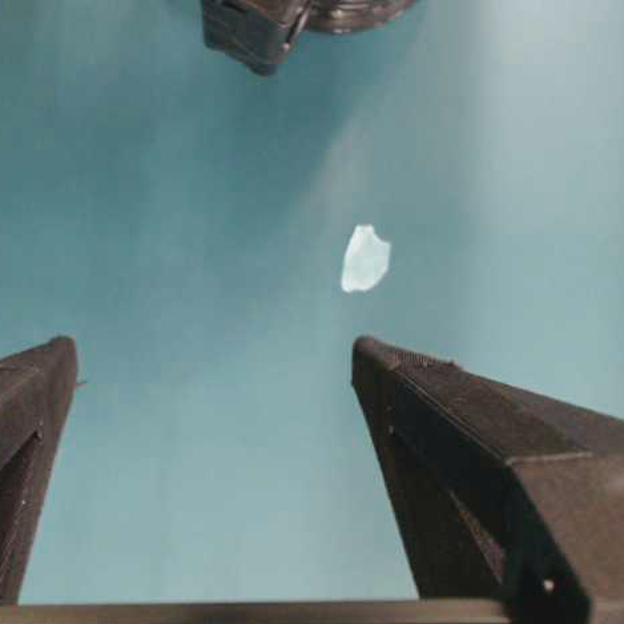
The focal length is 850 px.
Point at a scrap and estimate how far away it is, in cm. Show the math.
Position in the image: (363, 256)
Edges: (362, 292), (370, 225)
Apparent span = √((370 - 362)² + (292 - 225)²) = 67 px
Real span ≈ 1.9 cm
Distance = focal length × real span / apparent span = 850 × 1.9 / 67 = 24.1 cm
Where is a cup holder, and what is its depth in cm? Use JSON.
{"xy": [278, 20], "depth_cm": 17.2}
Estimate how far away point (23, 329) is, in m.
0.234
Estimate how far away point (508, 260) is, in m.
0.233
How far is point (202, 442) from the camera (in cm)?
23.1
